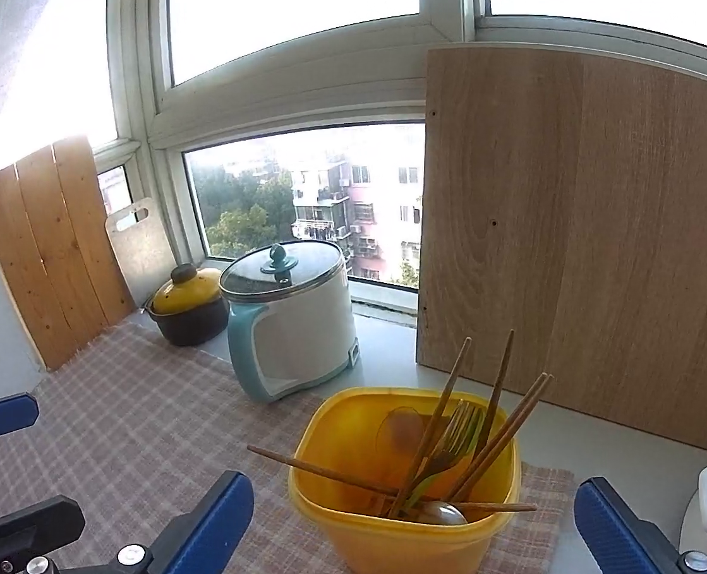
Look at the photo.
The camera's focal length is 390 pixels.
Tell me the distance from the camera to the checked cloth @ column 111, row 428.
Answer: ~0.48m.
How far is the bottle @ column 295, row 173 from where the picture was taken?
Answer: Can't see any bottle.
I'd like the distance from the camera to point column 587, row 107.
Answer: ~0.31m.
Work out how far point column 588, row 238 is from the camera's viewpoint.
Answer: ~0.35m.
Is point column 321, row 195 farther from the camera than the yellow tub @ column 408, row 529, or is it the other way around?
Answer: Point column 321, row 195.
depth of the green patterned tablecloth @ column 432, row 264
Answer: Not found.
